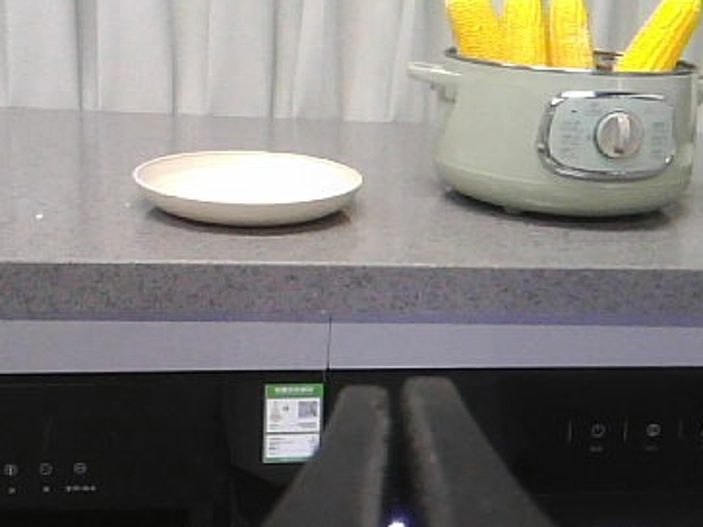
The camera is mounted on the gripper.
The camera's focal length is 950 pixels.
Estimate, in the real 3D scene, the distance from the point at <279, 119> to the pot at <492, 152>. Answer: around 52 centimetres
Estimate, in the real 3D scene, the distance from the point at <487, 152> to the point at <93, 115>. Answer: around 51 centimetres
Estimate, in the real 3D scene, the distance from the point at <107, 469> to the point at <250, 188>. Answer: around 28 centimetres
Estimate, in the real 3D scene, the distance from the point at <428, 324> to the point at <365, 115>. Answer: around 62 centimetres
